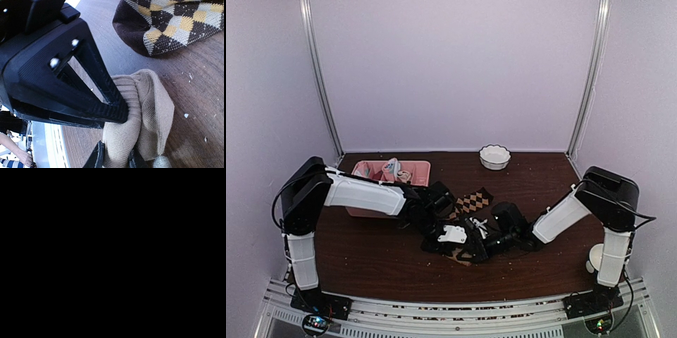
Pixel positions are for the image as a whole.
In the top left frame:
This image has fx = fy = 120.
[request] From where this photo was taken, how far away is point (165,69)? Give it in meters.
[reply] 0.082 m
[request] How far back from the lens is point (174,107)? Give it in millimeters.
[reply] 72 mm
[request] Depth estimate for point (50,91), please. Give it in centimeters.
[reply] 4.4 cm
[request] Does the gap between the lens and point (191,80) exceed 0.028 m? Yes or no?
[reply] yes
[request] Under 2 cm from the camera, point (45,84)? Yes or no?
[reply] no
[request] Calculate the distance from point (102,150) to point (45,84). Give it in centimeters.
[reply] 6.3 cm
